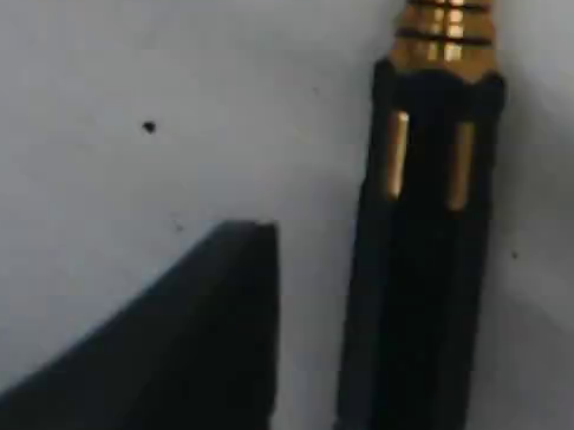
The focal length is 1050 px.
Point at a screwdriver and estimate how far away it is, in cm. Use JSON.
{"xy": [423, 227], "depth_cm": 14.0}
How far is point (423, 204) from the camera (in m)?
0.140
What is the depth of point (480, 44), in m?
0.143
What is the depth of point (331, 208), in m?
0.158
